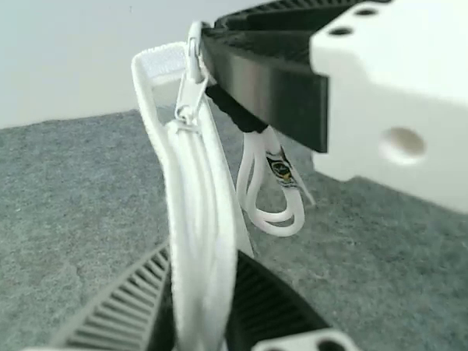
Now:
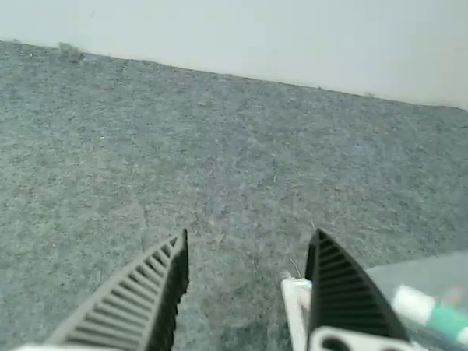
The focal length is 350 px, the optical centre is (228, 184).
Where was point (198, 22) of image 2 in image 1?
[85, 71]
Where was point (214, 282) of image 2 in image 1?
hidden
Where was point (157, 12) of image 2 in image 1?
[42, 73]
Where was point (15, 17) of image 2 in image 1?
out of view
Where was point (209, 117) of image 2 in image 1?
[123, 157]
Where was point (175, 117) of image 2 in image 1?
[89, 166]
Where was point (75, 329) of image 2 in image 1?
on the gripper
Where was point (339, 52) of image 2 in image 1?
hidden
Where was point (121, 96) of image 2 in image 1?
[28, 163]
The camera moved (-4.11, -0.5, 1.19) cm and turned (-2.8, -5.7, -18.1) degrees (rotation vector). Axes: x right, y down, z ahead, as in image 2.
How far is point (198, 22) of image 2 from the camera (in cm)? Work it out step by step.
Match in image 1: (85, 71)
Lens distortion: small
Corrected for the turn = (85, 71) rotated by (2.8, 5.7, 18.1) degrees = (165, 22)
Shift in x = 165 − 198 = -33 px
Pixels from centre = 165 − 228 = -63 px
Depth = (focal length × move right − pixels from centre × move ahead) / shift = (350 × (-4.11) − (-63) × 1.19) / (-33) = (-1438.5 − (-74.97)) / (-33) = -1363.53 / (-33) = 41.3 cm
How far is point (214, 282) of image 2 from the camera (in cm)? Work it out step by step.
Match in image 1: hidden, so can't triangulate
Depth ≈ 27.8 cm
